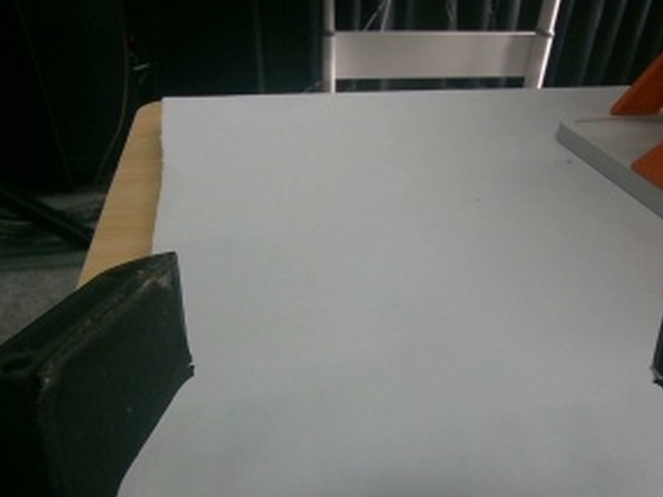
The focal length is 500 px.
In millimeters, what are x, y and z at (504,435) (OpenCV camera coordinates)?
(53, 57, 147)

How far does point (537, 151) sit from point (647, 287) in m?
0.139

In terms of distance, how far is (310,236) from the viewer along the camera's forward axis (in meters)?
0.235

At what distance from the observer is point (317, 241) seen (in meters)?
0.232

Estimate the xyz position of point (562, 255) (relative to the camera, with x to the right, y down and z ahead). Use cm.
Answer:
(10.7, 0.3, 22.2)

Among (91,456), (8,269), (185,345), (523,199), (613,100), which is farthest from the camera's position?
(8,269)

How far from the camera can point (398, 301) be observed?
0.649ft

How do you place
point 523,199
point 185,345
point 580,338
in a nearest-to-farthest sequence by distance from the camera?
point 185,345 < point 580,338 < point 523,199

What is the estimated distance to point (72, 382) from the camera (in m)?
0.064

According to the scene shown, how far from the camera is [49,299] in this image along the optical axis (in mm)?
1191

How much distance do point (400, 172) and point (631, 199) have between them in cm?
12.9

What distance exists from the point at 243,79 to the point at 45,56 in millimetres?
586

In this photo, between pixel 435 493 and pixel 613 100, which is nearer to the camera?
pixel 435 493

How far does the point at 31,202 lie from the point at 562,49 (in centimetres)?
187.9

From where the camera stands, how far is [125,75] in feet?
4.558

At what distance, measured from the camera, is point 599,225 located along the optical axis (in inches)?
9.58

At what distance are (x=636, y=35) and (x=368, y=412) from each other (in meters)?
2.238

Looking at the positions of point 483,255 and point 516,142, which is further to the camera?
point 516,142

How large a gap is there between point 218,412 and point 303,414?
1.03 inches

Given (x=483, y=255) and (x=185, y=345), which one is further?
(x=483, y=255)

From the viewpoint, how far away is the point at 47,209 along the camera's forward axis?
49.41 inches

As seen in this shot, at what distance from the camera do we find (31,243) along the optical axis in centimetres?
135.0

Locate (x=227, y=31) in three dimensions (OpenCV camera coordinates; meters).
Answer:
(-0.320, -0.678, 1.610)
